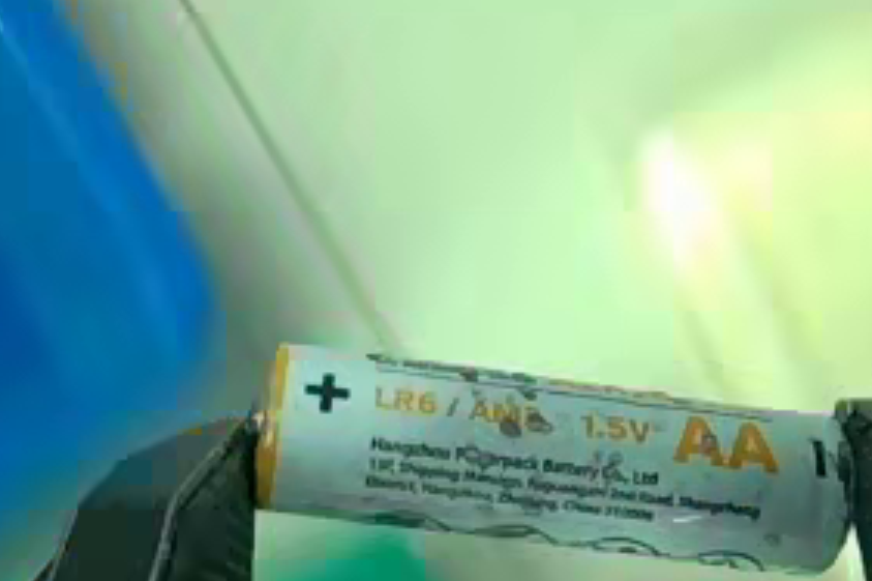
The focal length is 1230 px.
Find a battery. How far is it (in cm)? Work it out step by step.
Position in the image: (557, 458)
Endpoints: (262, 424), (844, 497)
Apparent size = √((844 - 262)² + (497 - 424)²) = 587 px
Actual size ≈ 4.8 cm
Distance = focal length × actual size / apparent size = 1230 × 4.8 / 587 = 10.1 cm
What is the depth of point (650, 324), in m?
0.322
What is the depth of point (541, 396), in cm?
10.2
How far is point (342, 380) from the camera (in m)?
0.101
